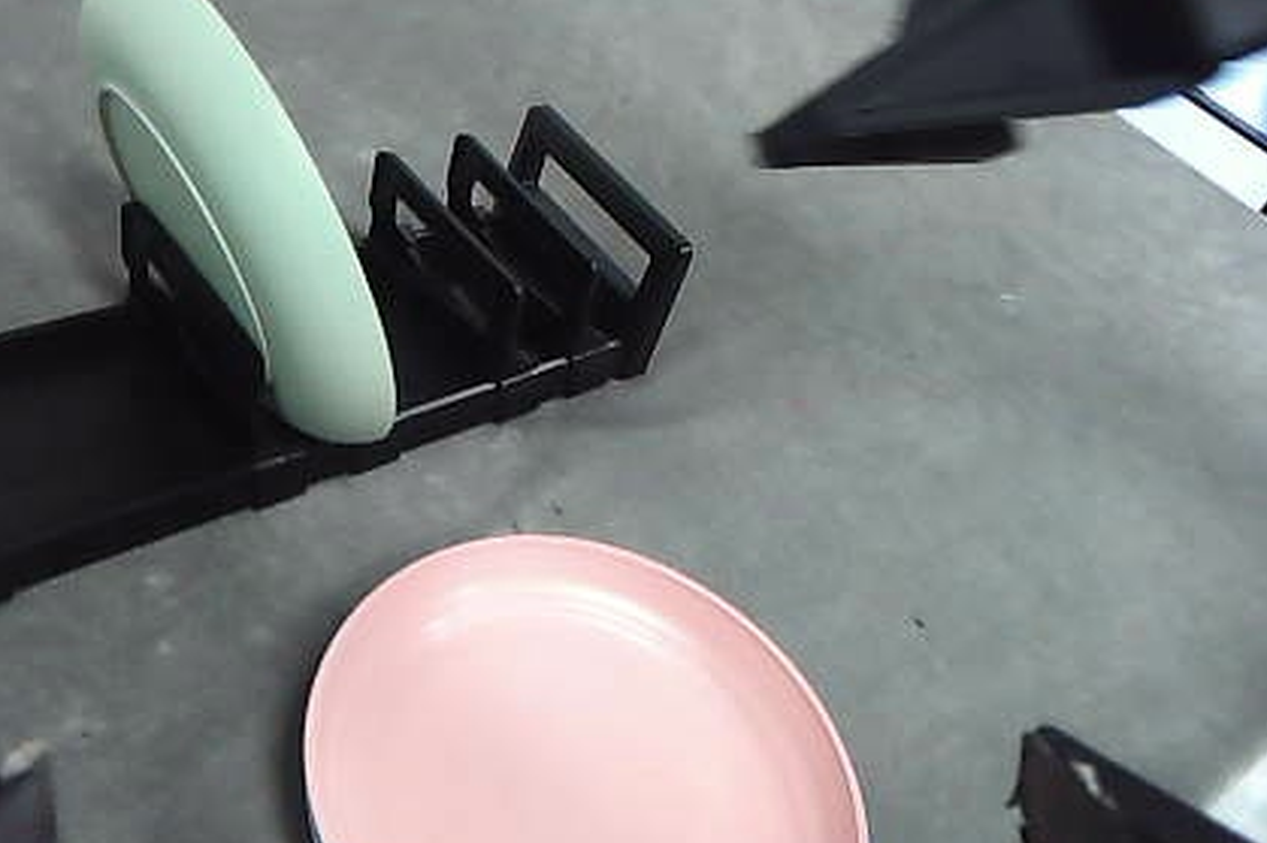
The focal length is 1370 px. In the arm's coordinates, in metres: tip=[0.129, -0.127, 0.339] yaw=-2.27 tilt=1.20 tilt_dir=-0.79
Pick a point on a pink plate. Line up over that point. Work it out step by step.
Pink plate: pixel (588, 808)
Where the gripper would land: below the picture
Gap right in the picture: about 0.083 m
Gap up in the picture: about 0.206 m
Picture right, in the arm's axes = (cos(yaw), sin(yaw)) = (cos(-2.27), sin(-2.27)) = (-0.644, -0.765)
Picture up, in the arm's axes = (-sin(yaw), cos(yaw)) = (0.765, -0.644)
Move = gap right * picture right + gap up * picture up = 0.083 * (-0.644, -0.765) + 0.206 * (0.765, -0.644) = (0.104, -0.196) m
Goal = tip + move = (0.129, -0.127) + (0.104, -0.196) = (0.233, -0.323) m
Distance to move = sqrt(0.104^2 + (-0.196)^2) = 0.222 m
Lined up before moving (within 0.02 m)? 0.222 >= 0.02, so no
